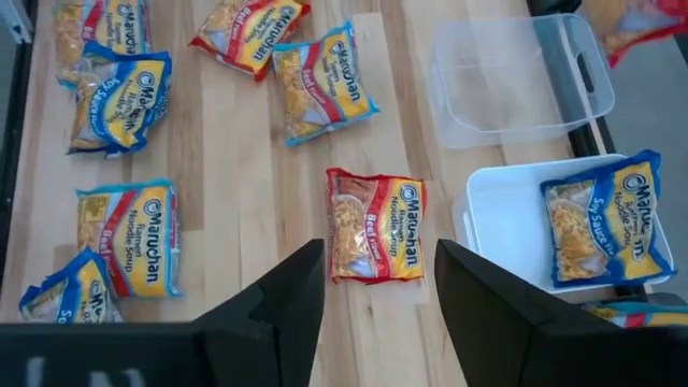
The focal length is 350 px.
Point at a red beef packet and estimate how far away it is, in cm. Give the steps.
Location: (375, 225)
Endpoints: (376, 175), (376, 283)
Size in pixels = 283 - 175 = 108 px
Real size ≈ 12.4 cm
Depth = focal length * real size / size in pixels = 350 * 12.4 / 108 = 40.2 cm
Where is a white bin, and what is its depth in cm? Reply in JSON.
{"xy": [505, 232], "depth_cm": 43.0}
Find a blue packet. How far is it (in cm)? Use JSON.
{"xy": [593, 219], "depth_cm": 37.9}
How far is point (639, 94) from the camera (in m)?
1.284
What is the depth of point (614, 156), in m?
0.377
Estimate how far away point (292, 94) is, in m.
0.435
